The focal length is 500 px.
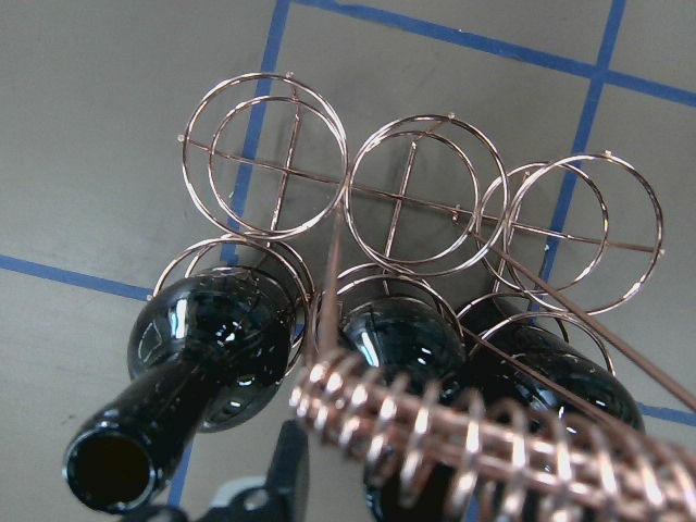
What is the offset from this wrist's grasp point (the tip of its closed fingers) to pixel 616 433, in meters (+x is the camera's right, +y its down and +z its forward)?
(0.082, 0.002, 0.018)

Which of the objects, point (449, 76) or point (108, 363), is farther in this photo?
point (108, 363)

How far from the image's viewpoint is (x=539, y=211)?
38.1 cm

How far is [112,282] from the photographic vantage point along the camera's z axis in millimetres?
383

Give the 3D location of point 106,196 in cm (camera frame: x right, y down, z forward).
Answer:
(-18.6, -4.6, 37.5)

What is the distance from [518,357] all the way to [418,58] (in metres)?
0.23

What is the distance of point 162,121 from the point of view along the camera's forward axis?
1.209ft

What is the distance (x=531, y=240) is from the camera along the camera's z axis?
1.256 ft

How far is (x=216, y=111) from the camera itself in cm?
36.8

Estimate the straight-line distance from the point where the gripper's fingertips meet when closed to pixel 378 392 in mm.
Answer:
34

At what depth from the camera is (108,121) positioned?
1.207 ft

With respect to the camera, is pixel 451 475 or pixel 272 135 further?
pixel 272 135

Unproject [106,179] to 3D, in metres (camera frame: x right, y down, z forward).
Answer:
(-0.185, -0.058, 0.373)

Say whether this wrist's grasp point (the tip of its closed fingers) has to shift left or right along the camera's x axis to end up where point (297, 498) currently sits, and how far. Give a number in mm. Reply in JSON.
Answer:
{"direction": "left", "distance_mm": 28}

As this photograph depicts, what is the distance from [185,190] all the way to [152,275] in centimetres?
7.0

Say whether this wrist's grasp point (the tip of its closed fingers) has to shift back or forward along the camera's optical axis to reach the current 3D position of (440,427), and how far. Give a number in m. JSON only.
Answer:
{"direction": "back", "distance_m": 0.031}

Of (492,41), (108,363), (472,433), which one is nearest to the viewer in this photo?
(472,433)

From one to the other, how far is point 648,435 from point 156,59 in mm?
478

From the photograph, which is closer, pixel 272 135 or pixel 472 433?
pixel 472 433

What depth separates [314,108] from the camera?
0.36 m

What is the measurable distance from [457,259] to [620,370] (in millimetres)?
161

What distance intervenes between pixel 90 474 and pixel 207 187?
0.27m

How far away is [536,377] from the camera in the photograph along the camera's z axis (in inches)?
9.39

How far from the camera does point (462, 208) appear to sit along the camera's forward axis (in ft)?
1.24

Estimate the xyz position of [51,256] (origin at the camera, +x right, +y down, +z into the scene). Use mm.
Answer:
(-230, -1, 380)

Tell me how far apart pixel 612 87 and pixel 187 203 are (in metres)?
0.33

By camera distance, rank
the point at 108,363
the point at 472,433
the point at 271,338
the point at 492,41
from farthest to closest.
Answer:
the point at 108,363 → the point at 492,41 → the point at 271,338 → the point at 472,433
